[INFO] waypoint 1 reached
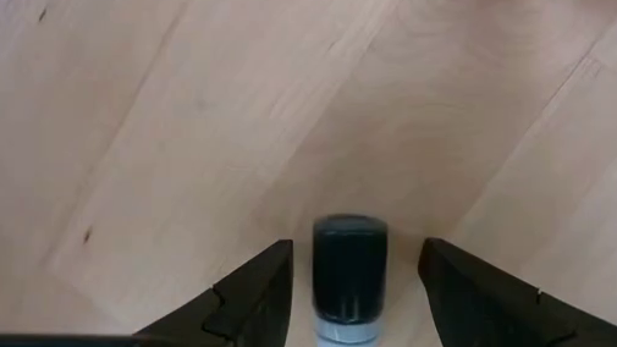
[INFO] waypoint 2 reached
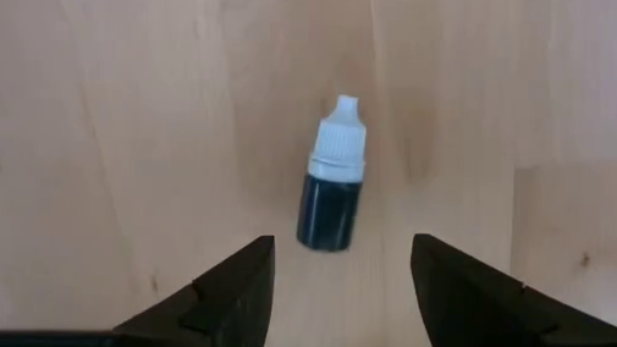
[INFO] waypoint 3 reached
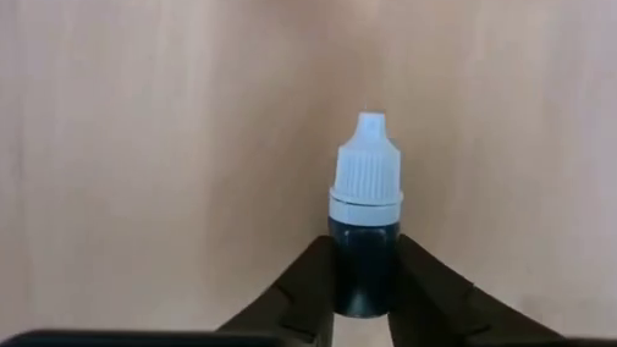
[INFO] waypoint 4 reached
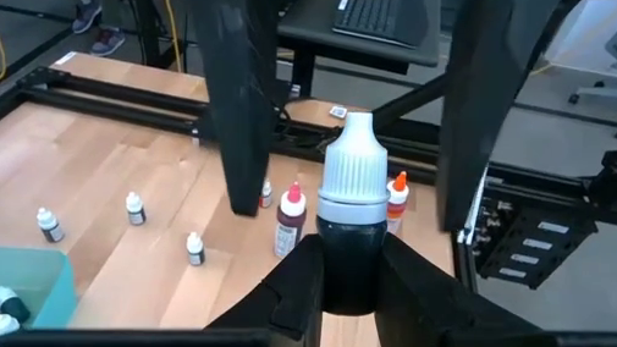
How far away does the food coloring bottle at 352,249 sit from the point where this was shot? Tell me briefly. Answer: Around 9.8 cm.
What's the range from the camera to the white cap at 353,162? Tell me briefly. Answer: That's 10.0 cm.
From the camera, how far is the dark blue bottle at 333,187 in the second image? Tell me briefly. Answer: 11.8 cm from the camera.
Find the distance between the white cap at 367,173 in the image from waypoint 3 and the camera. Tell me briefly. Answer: It's 9.3 cm away.
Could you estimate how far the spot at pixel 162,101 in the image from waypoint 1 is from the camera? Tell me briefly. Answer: It's roughly 10.4 cm from the lens.
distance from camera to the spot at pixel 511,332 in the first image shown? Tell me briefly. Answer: It's roughly 6.5 cm from the lens.
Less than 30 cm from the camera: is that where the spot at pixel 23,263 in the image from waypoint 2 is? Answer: yes
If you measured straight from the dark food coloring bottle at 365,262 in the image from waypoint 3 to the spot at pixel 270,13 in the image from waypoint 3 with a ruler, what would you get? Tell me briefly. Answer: They're about 6.4 cm apart.
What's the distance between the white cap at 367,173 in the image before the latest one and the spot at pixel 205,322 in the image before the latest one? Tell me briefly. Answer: They're about 5.9 cm apart.
